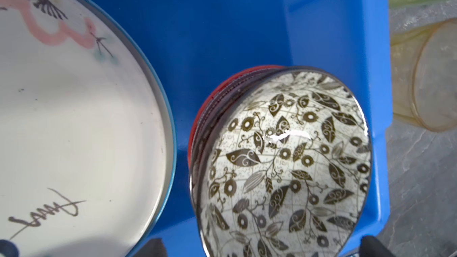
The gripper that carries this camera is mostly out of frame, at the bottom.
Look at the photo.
| the cream floral plate located at [35, 133] lateral offset from jaws | 14 cm to the left. |
| the leafy bowl located at [283, 179] lateral offset from jaws | 2 cm to the right. |
| the cream floral plate located at [35, 133] vert. offset from the gripper axis, wrist cam | 2 cm up. |
